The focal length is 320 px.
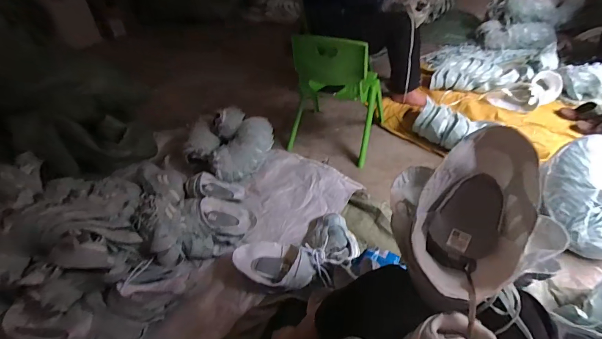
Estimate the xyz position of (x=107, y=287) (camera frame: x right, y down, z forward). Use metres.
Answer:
(-0.528, 0.321, 0.883)

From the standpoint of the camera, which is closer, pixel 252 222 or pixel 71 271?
pixel 71 271

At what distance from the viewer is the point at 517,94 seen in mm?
1700

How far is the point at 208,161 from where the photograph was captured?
53.25 inches

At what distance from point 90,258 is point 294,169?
802mm

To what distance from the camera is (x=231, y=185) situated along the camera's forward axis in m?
1.384

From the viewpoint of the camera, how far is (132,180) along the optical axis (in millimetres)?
1266

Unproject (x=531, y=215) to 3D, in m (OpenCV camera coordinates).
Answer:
(0.289, 0.057, 0.406)

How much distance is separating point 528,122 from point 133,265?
72.50 inches

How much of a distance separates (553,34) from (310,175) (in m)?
2.011

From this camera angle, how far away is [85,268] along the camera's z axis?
81.9 cm

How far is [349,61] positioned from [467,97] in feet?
2.940

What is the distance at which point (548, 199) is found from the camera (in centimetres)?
105.0

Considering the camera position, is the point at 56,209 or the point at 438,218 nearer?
the point at 438,218

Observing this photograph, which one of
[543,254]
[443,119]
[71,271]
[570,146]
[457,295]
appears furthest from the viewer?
[443,119]

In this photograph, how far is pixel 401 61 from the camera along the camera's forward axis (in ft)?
5.625

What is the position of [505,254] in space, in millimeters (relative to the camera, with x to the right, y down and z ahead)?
(273, 113, 432)

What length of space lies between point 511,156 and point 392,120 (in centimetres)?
124.4

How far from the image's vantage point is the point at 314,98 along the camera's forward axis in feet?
4.947

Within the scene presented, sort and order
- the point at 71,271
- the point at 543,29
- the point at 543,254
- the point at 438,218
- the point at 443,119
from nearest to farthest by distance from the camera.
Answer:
the point at 438,218 → the point at 543,254 → the point at 71,271 → the point at 443,119 → the point at 543,29

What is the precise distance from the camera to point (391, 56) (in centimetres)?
175.4

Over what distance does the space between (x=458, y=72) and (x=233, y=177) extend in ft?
4.442

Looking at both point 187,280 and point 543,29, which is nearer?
point 187,280
